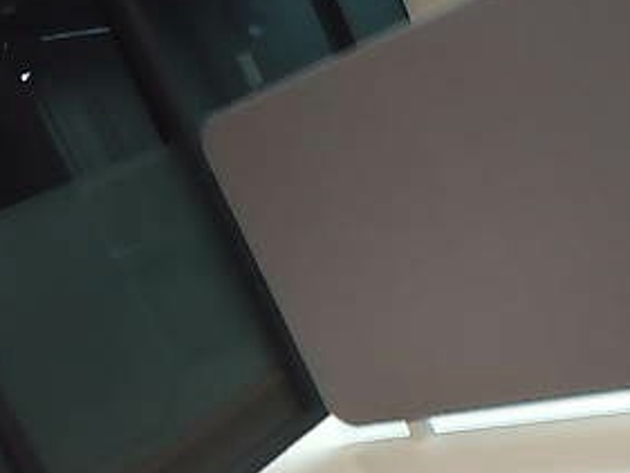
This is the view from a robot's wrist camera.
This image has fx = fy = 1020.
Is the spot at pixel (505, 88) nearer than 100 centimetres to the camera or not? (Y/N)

Y.

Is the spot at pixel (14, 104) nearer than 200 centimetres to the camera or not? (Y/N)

N.

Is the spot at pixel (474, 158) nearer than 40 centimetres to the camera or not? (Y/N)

N.

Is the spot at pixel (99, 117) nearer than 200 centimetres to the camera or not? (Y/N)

N.

